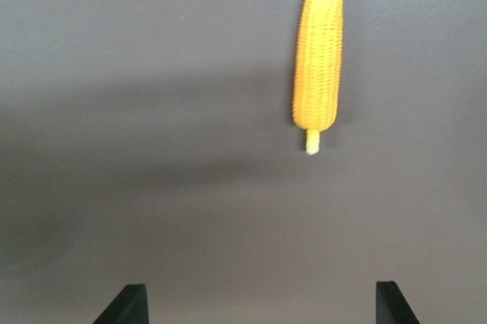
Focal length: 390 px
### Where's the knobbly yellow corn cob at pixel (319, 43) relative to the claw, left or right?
right

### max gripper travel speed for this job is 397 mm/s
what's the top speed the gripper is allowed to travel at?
the gripper can travel at up to 397 mm/s.

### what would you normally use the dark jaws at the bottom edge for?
they're normally used for gripping and picking things up.

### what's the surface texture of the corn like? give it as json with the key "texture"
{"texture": "bumpy"}

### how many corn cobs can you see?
just one

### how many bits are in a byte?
eight bits

